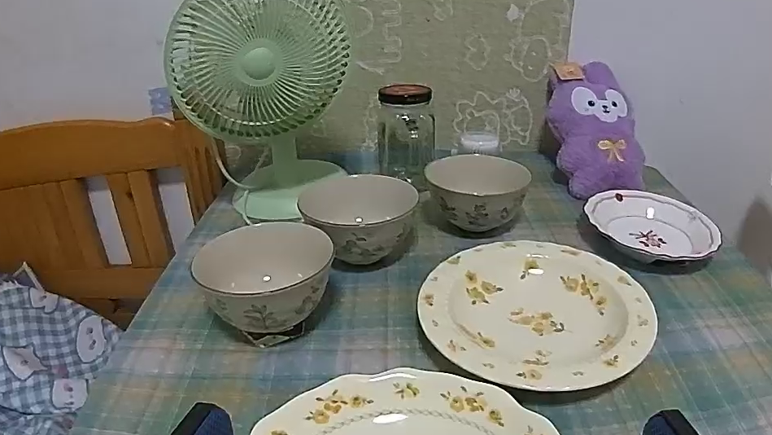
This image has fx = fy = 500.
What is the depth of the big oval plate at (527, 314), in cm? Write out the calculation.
Real span ≈ 20.3 cm
Opposite edges: (418, 296), (656, 335)
Apparent span = sqrt((656 - 418)^2 + (335 - 296)^2) = 241 px
Distance = focal length * real span / apparent span = 500 * 20.3 / 241 = 42.1 cm
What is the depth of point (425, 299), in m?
0.425
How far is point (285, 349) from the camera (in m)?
0.414
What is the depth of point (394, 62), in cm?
72.0
